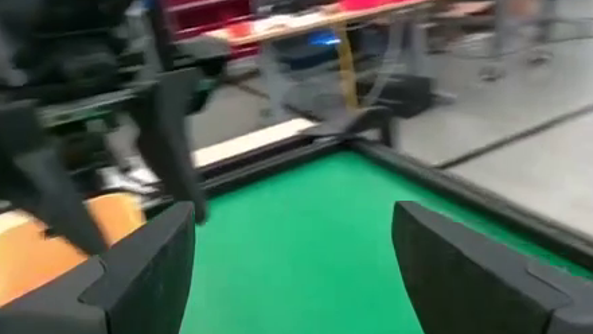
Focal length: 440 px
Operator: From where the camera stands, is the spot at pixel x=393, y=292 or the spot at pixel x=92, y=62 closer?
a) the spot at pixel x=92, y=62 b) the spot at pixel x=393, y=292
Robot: a
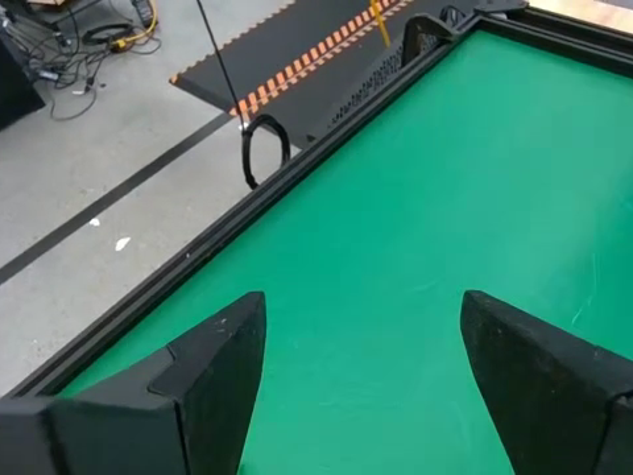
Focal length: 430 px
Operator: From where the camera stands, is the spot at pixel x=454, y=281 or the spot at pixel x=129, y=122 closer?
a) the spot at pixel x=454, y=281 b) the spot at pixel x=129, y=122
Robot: a
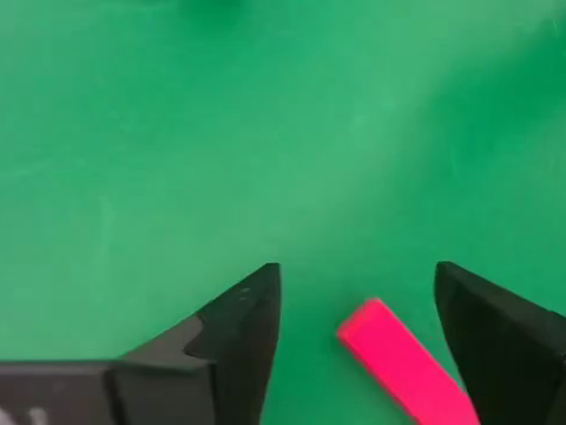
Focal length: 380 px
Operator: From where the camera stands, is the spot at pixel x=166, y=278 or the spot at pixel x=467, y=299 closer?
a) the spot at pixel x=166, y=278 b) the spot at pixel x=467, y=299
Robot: b
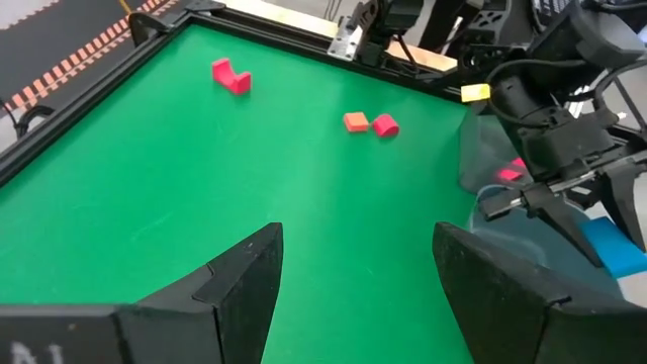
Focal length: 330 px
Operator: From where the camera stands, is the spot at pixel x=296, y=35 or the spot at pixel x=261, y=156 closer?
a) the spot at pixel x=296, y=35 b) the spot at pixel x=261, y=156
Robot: b
